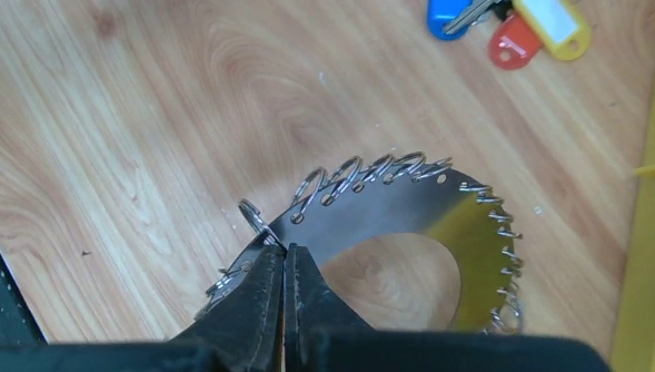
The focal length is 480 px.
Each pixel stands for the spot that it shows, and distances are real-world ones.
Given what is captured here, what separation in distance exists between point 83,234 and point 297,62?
146 millimetres

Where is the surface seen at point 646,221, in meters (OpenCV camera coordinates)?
(0.142, 0.016, 0.225)

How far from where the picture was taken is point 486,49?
0.831ft

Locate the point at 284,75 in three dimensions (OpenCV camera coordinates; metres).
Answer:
(-0.023, -0.058, 0.253)

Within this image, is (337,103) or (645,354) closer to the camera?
(645,354)

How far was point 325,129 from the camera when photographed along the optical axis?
24.9 cm

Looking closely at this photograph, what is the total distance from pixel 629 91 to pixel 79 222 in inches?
11.40

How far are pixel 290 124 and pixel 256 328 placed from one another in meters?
0.178

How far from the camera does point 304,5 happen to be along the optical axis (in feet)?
0.846

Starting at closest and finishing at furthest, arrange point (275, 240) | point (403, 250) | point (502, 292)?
1. point (275, 240)
2. point (502, 292)
3. point (403, 250)

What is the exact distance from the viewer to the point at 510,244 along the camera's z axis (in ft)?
0.647

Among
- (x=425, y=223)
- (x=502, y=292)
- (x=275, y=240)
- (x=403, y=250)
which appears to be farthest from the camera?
(x=403, y=250)

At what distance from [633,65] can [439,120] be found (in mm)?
98

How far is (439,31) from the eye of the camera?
0.252 meters

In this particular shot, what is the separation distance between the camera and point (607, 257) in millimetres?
240

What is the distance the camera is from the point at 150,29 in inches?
10.14

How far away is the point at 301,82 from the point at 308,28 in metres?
0.030

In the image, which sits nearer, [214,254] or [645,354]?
[645,354]

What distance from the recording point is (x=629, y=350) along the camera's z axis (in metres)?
0.216

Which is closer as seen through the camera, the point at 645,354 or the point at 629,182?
the point at 645,354

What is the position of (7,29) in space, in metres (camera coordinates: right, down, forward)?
(-0.184, -0.090, 0.259)

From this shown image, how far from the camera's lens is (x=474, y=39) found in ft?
0.834
